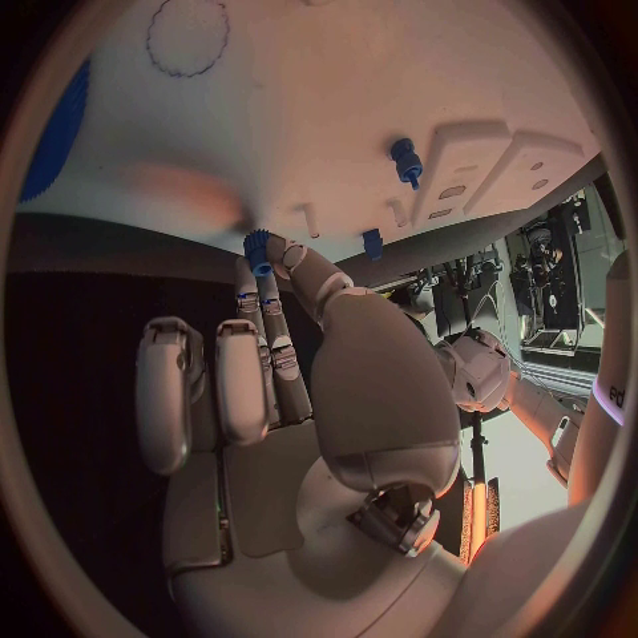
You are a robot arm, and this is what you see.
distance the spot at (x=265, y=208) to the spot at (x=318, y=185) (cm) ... 4
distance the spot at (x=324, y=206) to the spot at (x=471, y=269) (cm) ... 78
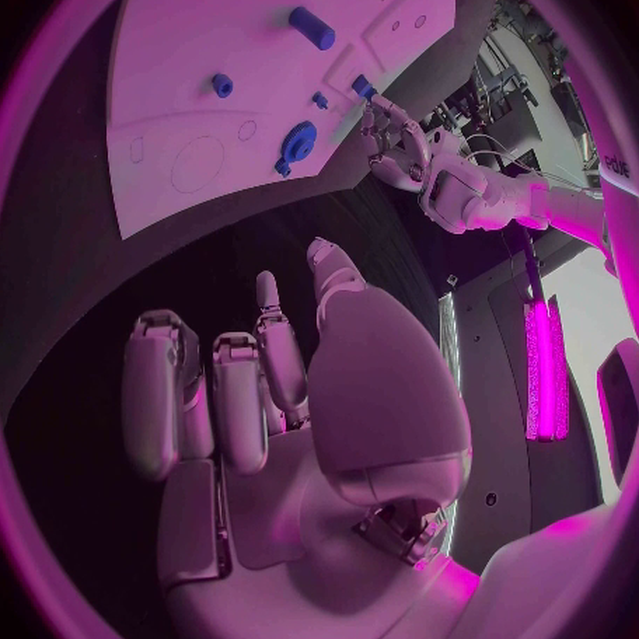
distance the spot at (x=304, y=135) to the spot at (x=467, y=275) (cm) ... 288
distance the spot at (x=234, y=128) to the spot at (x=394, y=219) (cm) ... 240
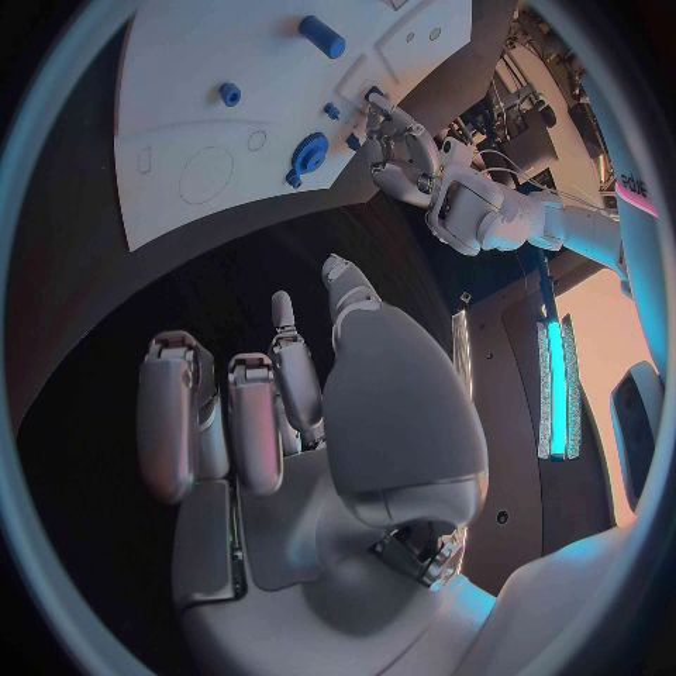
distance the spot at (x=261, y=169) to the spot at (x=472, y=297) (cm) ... 291
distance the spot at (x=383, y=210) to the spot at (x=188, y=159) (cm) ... 194
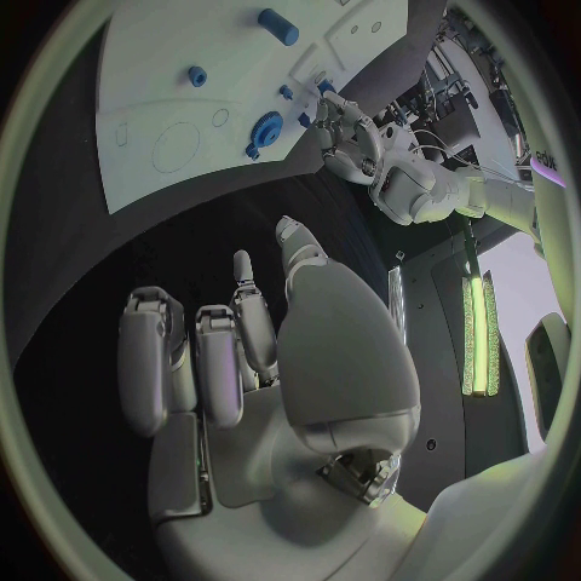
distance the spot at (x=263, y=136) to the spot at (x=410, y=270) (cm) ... 275
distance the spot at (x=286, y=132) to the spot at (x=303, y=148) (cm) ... 15
